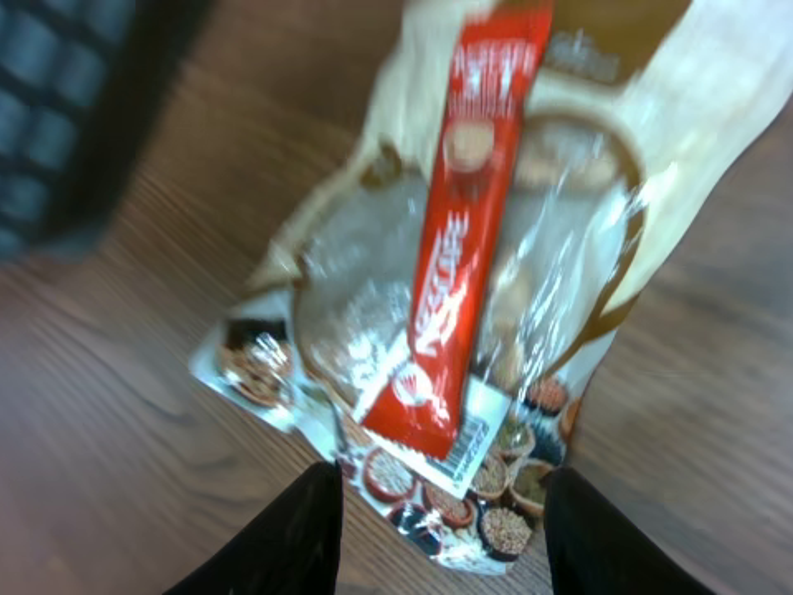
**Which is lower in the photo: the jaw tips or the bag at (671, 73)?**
The jaw tips are lower in the photo.

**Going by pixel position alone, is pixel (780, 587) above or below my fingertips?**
Pixel (780, 587) appears below the fingertips in the photo.

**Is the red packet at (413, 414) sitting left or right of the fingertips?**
That's left.

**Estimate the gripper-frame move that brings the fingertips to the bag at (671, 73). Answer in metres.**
Move the gripper 0.076 metres right, 0.064 metres up and 0.126 metres forward.

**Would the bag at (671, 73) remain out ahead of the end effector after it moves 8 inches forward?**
No

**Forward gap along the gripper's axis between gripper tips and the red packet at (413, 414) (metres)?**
0.075 metres ahead.

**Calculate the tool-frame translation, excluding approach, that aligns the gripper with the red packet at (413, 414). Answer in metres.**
Go 0.012 metres left and 0.040 metres down.

